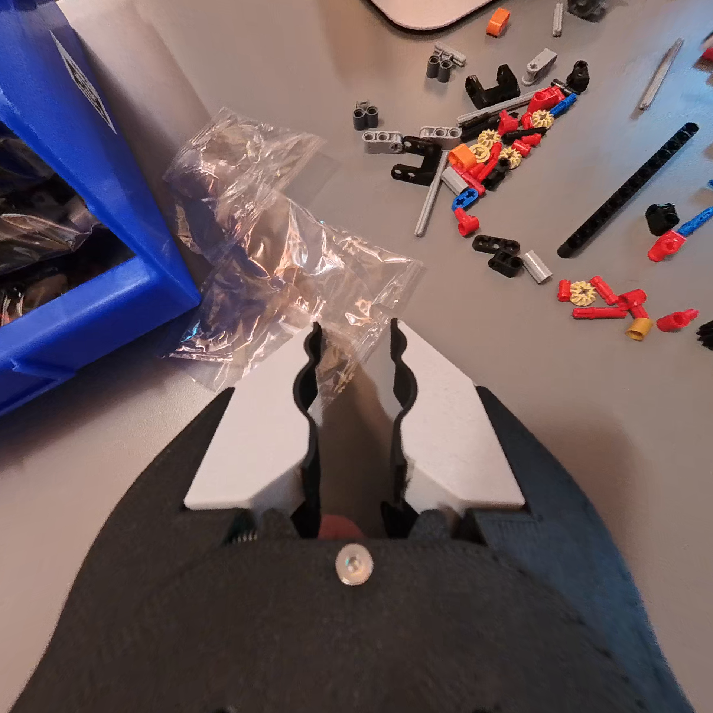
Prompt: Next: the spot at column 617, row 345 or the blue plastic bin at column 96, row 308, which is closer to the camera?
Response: blue plastic bin at column 96, row 308

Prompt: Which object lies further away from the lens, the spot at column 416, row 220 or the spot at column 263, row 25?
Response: spot at column 263, row 25

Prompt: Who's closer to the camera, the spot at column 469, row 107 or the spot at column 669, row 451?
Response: spot at column 669, row 451

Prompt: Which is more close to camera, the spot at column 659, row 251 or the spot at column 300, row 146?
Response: spot at column 659, row 251

